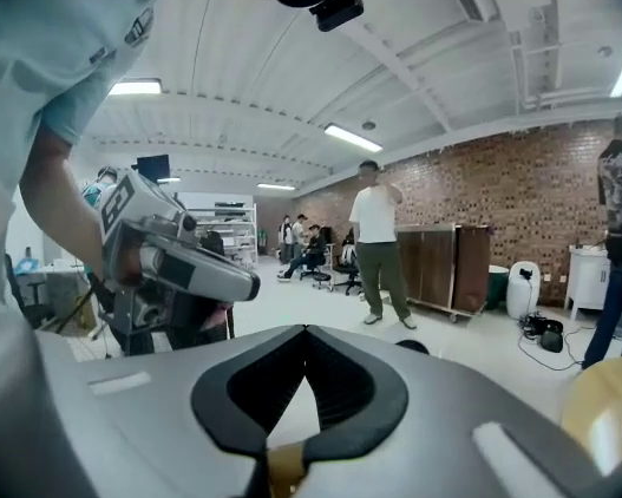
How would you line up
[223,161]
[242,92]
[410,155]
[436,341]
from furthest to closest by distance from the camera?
[223,161], [410,155], [242,92], [436,341]

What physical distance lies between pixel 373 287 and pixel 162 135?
436.5 centimetres

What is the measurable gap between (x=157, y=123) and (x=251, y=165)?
267.3 centimetres

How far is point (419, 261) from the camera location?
1971 millimetres

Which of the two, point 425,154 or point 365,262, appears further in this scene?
point 425,154

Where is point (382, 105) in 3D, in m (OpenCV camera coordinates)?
(1.119, -2.190, 2.184)

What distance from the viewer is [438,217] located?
9.032 ft

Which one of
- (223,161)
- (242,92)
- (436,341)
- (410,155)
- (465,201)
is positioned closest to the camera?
(436,341)

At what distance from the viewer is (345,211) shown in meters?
4.69

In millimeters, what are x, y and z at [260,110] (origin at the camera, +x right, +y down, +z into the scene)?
(-784, -2159, 2292)

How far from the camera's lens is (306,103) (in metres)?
2.20

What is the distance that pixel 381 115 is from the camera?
7.978ft

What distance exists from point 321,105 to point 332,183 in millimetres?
2775

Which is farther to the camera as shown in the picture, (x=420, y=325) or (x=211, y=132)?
(x=211, y=132)

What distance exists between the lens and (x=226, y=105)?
202.2cm

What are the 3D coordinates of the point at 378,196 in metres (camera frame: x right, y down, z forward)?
(0.721, -0.559, 1.803)

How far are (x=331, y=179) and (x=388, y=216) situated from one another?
3.58m

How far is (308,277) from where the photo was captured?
4.00m

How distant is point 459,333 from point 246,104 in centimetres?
396.5

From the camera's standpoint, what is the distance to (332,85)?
1.84 metres

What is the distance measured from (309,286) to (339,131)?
273.5 centimetres

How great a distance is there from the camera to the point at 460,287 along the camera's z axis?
61.82 inches

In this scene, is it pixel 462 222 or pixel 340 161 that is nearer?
pixel 462 222
